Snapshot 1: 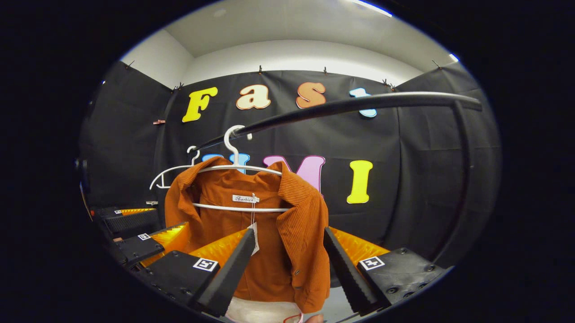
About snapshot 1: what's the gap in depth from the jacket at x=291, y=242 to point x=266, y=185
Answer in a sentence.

Taking the jacket at x=291, y=242 as the reference, point x=266, y=185 is farther away by 5 cm.

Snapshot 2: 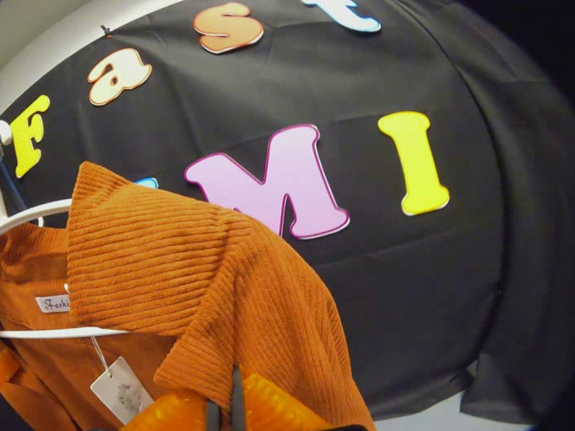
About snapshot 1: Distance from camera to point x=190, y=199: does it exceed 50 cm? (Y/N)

N

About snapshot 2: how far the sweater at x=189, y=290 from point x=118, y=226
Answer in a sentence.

Taking depth into account, the sweater at x=189, y=290 and point x=118, y=226 are 5 cm apart.

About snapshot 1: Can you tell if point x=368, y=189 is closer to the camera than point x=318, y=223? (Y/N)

N

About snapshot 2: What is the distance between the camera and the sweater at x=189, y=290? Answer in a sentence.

The estimated depth of the sweater at x=189, y=290 from the camera is 10 cm.

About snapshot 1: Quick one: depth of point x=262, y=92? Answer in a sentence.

Judging by eye, point x=262, y=92 is 85 cm from the camera.

